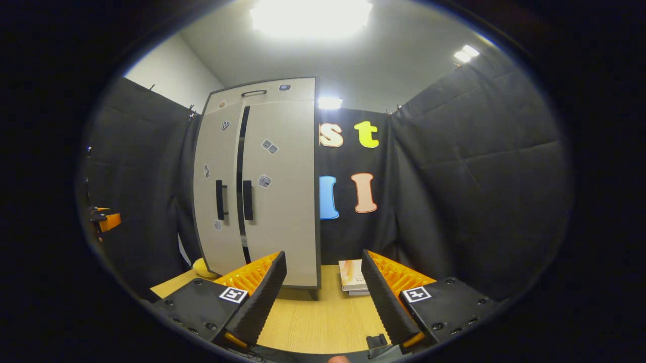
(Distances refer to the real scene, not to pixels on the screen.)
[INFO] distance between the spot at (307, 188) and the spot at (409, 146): 921 mm.
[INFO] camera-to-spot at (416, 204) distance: 916 mm.
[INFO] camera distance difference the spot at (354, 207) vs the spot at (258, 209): 649 mm.
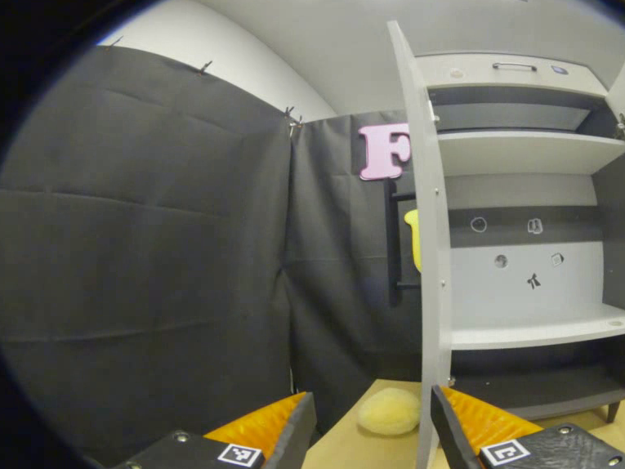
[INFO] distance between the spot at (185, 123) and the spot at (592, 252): 1432 mm.
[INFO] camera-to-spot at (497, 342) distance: 342 mm.
